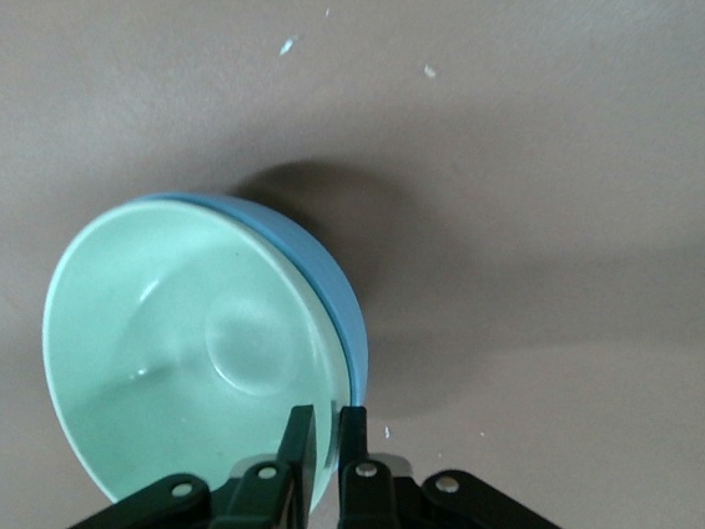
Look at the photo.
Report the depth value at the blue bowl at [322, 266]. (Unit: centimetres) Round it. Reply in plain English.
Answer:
Measured from the camera, the blue bowl at [322, 266] is 17 cm away.
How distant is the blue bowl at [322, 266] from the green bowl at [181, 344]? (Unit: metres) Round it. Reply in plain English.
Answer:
The actual distance between the green bowl at [181, 344] and the blue bowl at [322, 266] is close to 0.09 m.
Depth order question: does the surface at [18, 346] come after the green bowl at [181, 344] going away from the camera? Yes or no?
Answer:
Yes.
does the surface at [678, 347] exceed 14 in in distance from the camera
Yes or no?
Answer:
No.
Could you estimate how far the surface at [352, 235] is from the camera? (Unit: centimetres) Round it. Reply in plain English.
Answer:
The camera is separated from the surface at [352, 235] by 21 cm.
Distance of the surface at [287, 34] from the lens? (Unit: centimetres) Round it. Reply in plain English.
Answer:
Along the camera's viewing axis, the surface at [287, 34] is 19 cm out.
